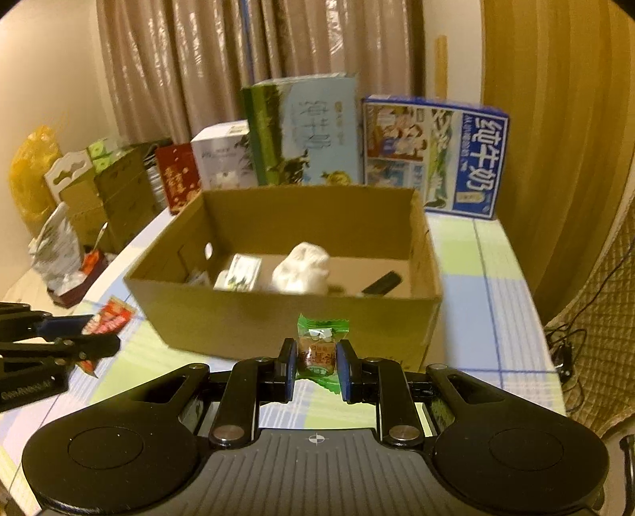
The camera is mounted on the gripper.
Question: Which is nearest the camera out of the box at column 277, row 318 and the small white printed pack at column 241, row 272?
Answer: The box.

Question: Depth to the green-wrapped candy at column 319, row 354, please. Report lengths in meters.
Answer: Approx. 0.115 m.

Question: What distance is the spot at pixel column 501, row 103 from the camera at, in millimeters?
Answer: Approx. 464 mm.

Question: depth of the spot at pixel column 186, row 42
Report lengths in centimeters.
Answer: Approx. 104.7 cm.

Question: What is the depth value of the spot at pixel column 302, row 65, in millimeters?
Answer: Approx. 1122 mm.

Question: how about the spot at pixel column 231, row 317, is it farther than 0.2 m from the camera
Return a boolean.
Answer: True

